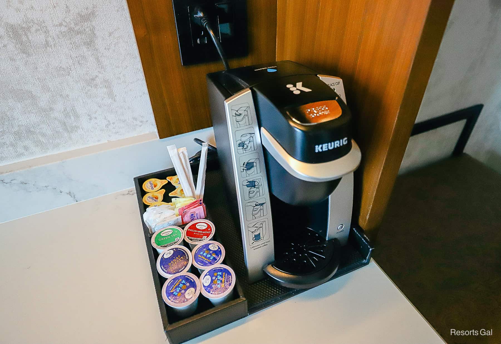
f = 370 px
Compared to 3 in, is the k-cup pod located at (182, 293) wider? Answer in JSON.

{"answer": false}

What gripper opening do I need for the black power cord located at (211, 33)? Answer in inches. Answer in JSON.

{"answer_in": 0.3}

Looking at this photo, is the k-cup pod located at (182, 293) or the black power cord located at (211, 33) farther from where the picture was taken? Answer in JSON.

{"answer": "black power cord"}

